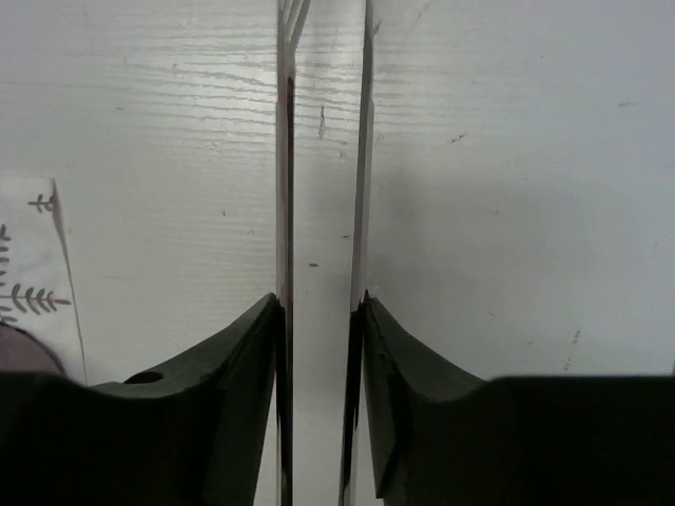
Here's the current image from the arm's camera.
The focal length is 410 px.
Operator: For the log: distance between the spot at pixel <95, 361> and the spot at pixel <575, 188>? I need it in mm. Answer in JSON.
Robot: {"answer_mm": 267}
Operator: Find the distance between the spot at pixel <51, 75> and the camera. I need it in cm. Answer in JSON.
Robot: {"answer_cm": 19.2}
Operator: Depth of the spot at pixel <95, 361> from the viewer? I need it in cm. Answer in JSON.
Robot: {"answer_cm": 22.9}
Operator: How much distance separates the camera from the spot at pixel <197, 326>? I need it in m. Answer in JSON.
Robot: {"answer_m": 0.221}
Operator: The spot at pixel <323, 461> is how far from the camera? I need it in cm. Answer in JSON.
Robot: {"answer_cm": 23.9}
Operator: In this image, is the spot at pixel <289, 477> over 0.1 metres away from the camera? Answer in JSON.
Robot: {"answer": true}
